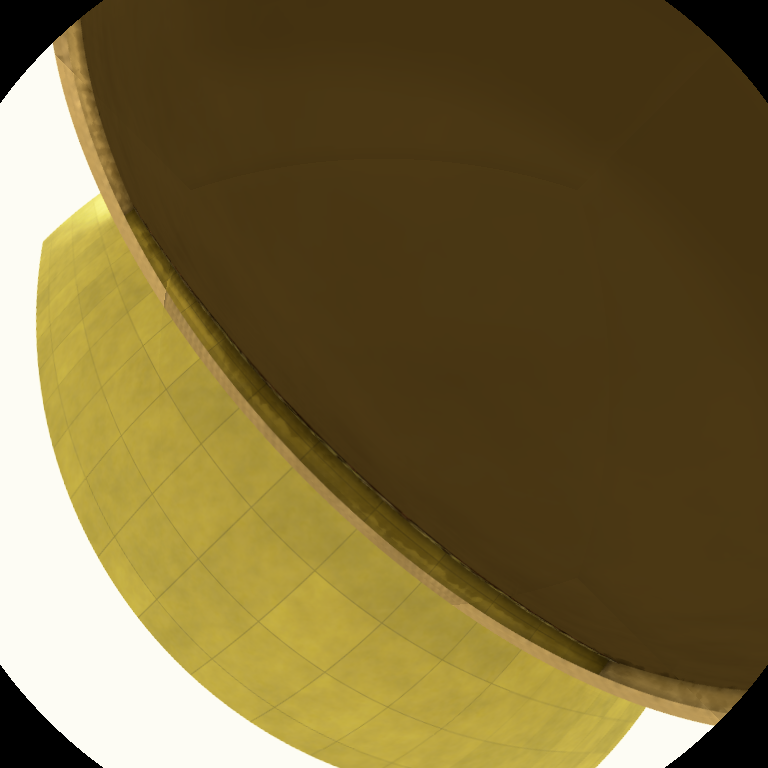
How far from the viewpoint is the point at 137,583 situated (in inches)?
27.87

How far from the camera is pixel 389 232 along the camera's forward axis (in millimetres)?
154

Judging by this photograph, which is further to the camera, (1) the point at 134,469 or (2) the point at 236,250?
(1) the point at 134,469

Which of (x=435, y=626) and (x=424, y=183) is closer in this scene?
(x=424, y=183)

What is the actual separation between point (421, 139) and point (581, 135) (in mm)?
70

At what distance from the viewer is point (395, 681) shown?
2.418 feet

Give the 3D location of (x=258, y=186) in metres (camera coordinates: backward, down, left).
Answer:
(-0.204, -0.183, 0.116)

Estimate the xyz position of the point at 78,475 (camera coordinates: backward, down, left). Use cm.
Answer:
(-81.1, 47.1, 157.3)

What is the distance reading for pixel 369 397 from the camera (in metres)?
0.371

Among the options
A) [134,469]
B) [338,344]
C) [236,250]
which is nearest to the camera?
[338,344]

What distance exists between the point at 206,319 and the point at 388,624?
1.647 m

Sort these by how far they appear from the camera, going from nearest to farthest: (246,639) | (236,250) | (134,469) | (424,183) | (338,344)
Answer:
(424,183), (338,344), (236,250), (246,639), (134,469)

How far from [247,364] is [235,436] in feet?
1.102

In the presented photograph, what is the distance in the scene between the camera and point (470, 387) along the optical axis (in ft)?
0.671

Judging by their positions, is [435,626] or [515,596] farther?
[435,626]

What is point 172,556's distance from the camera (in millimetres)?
814

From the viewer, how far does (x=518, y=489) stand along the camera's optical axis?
254mm

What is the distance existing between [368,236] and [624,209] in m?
0.146

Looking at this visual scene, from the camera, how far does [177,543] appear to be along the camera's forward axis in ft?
2.768

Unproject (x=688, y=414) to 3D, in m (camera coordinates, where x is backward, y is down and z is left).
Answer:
(-0.081, 0.015, -0.147)

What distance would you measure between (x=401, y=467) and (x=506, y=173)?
1.590ft

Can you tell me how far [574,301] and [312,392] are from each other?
55.7cm

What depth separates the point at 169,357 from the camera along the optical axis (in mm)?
1153
